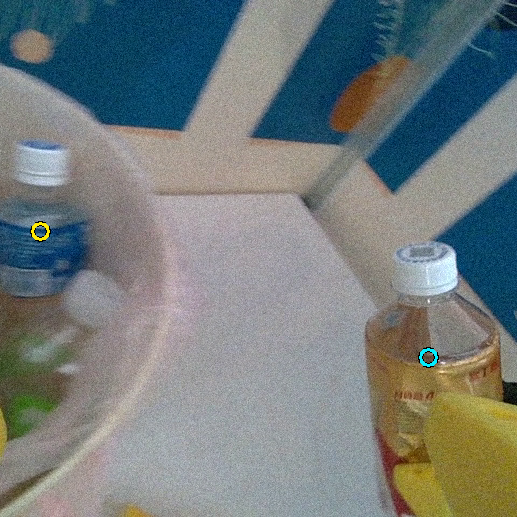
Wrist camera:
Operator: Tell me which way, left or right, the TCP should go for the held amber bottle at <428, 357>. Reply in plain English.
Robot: Relative to the gripper, the held amber bottle at <428, 357> is on the right.
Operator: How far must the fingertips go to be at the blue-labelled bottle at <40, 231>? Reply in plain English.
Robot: From the end effector fingertips to the blue-labelled bottle at <40, 231> it is 19.4 centimetres.
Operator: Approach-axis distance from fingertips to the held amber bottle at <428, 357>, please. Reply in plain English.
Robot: The approach depth from the fingertips to the held amber bottle at <428, 357> is about 10.0 centimetres.
